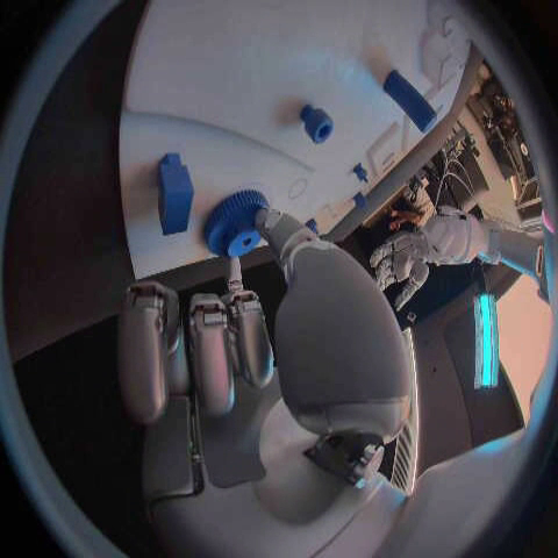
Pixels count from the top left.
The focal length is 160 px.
the blue block at (176, 192) camera range:
52 millimetres
the spot at pixel (180, 271) depth estimate:
162 millimetres
the spot at pixel (291, 129) observed depth:
84 millimetres
